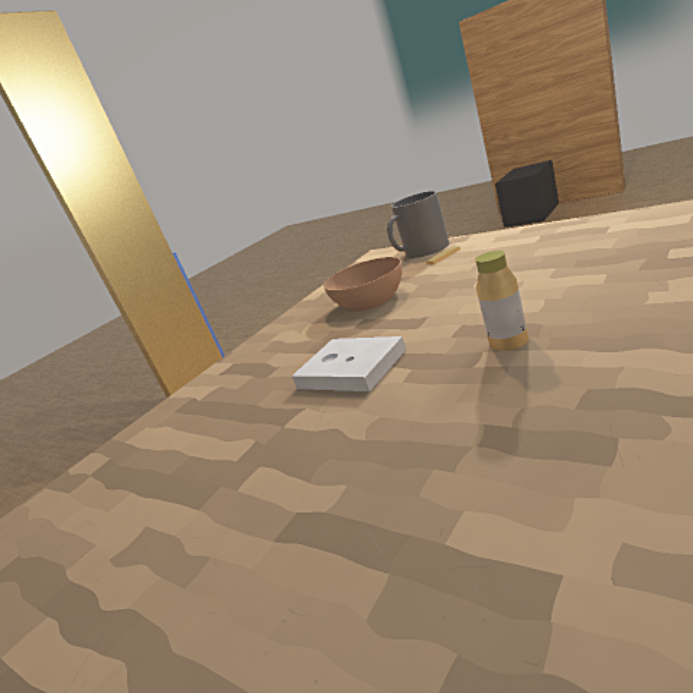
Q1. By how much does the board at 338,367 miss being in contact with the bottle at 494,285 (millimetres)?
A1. 104 mm

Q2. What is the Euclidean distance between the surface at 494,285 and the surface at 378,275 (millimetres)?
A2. 374 mm

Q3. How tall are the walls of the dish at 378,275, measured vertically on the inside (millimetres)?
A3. 40 mm

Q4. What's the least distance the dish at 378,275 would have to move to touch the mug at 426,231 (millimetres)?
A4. 93 mm

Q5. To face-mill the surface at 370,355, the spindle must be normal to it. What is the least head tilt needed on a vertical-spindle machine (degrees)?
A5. 0°

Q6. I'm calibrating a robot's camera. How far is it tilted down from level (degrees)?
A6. 23°

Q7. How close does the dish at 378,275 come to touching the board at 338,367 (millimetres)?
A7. 110 mm

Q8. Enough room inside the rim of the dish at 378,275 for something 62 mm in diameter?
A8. yes

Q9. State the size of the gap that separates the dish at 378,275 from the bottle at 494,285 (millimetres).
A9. 231 mm

